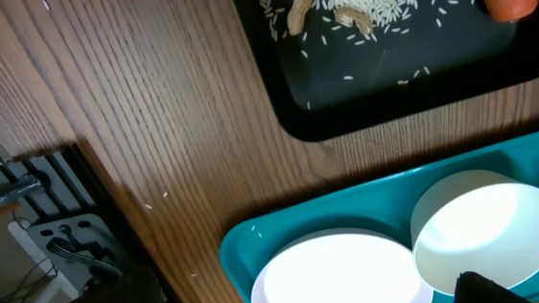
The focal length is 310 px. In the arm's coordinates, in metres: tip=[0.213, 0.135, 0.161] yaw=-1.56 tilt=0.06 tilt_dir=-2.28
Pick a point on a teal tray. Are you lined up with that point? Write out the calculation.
Teal tray: at (533, 157)
Going straight down, the gripper lands at: (298, 123)
Error right in the image ≈ 0.204 m
Error up in the image ≈ -0.038 m
Image right, in the arm's axes = (cos(yaw), sin(yaw)) = (cos(-1.56), sin(-1.56)) = (0.011, -1.000)
Image up, in the arm's axes = (-sin(yaw), cos(yaw)) = (1.000, 0.011)
Move = error right × image right + error up × image up = 0.204 × (0.011, -1.000) + (-0.038) × (1.000, 0.011) = (-0.036, -0.204) m
Goal = tip + move = (0.213, 0.135) + (-0.036, -0.204) = (0.177, -0.069) m
Length of the move = √((-0.036)² + (-0.204)²) = 0.207 m
Lined up (within 0.02 m)? 0.207 ≥ 0.02, so no
